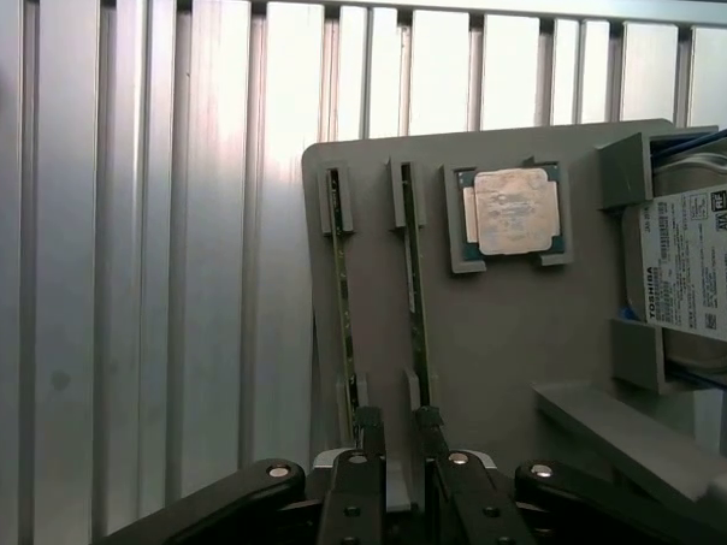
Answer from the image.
What's the distance to the hard drive at <702, 267> from the camera position? Answer: About 19.4 cm.
For this image, is the CPU at <510, 209> less than 16 cm away from the camera? Reply YES or NO. Answer: NO.
Estimate the camera's range to the grey parts tray at <503, 327>. Answer: About 25.6 cm.
depth of the ram at <413, 279> Answer: About 23.9 cm.
What is the distance between the camera and point <247, 302>? Answer: About 26.0 cm.
